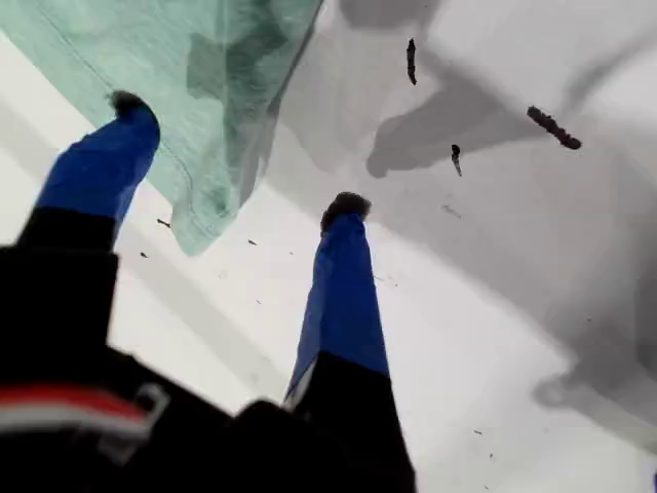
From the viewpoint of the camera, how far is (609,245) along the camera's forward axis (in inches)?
5.73

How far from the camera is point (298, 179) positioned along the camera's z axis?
178 mm

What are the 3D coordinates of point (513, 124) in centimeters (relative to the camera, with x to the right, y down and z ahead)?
(5.1, -3.3, 13.7)

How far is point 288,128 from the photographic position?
0.167 meters

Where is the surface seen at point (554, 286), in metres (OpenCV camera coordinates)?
(0.073, 0.013, 0.161)

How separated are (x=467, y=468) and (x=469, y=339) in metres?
0.087

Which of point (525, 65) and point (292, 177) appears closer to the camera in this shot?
point (525, 65)

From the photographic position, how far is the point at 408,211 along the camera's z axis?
16.7 centimetres

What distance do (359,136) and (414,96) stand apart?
22 mm

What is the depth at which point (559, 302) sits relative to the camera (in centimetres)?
16.4

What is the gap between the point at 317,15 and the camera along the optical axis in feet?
0.463

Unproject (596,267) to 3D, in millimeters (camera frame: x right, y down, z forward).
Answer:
(81, 6, 151)

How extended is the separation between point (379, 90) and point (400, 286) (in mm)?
74

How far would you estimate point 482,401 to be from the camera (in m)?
0.207

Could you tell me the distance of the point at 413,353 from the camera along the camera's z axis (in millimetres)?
208

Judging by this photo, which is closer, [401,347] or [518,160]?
[518,160]

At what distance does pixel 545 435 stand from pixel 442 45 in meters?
0.158

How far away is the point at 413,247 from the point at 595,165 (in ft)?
0.202

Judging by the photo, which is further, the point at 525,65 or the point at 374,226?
the point at 374,226

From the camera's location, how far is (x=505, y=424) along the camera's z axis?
21.0 cm
